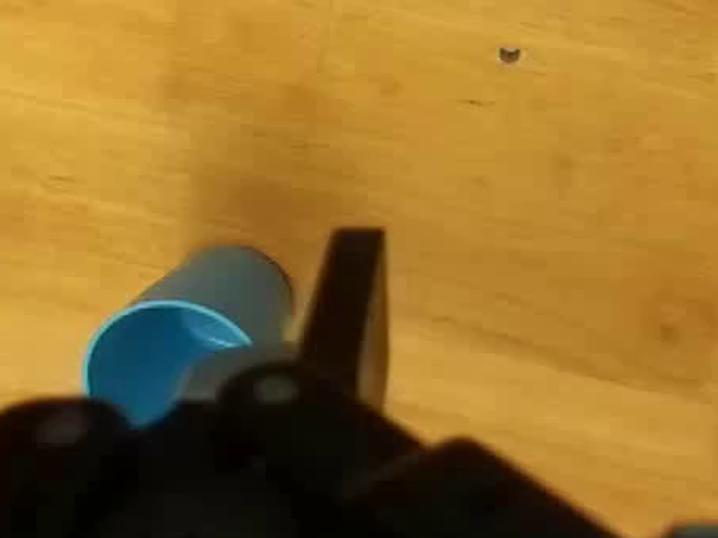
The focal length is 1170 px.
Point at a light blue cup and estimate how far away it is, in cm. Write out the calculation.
Location: (152, 354)
Edge pixels: (83, 385), (285, 277)
Span in the image = sqrt((285 - 83)**2 + (385 - 277)**2) = 229 px
True span ~ 9.3 cm
Depth = focal length * true span / span in the image = 1170 * 9.3 / 229 = 47.5 cm
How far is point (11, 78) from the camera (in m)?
0.530
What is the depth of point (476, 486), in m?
0.092
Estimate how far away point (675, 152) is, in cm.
51.3
